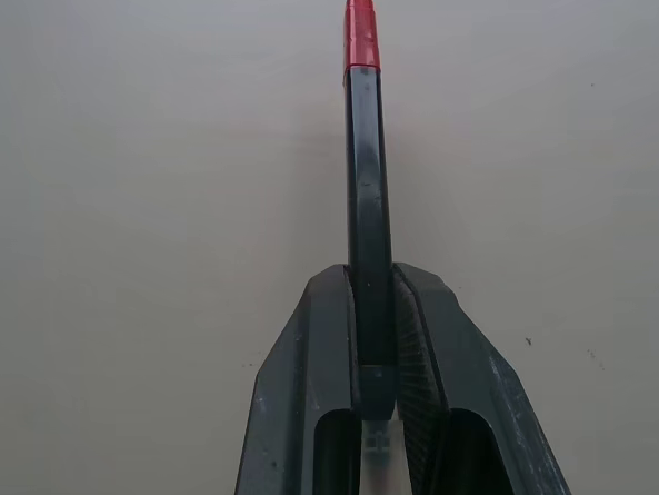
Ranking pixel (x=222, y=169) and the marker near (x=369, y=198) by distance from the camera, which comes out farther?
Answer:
pixel (x=222, y=169)
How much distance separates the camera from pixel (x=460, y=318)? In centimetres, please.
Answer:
7.2 centimetres
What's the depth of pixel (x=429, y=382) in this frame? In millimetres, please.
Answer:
64 millimetres
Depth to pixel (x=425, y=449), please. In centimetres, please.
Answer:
6.6 centimetres
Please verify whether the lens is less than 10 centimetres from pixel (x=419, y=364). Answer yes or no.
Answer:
yes
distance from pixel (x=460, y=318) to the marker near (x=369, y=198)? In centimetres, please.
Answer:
3.4 centimetres
